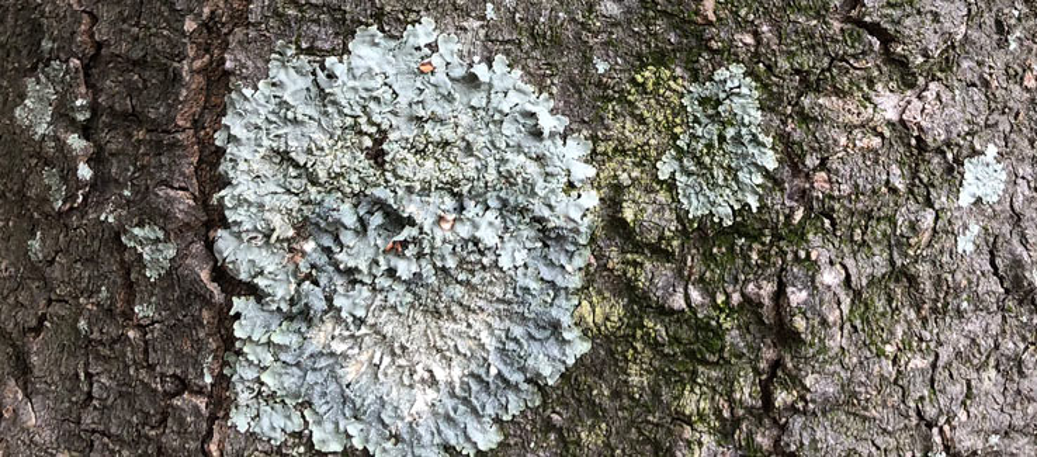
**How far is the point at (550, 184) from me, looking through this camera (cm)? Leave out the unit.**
34.0

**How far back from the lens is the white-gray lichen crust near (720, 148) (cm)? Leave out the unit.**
34.3

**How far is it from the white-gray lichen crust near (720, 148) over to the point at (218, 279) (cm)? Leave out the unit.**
17.9

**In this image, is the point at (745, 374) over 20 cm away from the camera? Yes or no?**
yes

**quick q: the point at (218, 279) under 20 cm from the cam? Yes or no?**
no

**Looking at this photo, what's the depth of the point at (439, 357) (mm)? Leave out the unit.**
342

